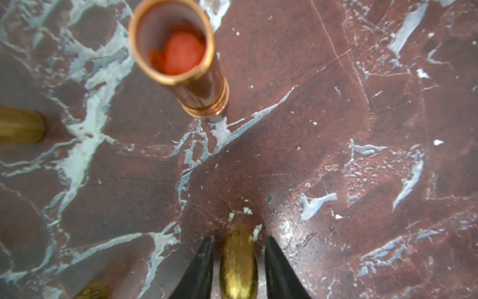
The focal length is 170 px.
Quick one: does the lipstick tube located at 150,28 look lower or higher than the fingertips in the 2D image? Higher.
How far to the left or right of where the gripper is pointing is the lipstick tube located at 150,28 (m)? 0.018 m to the left.
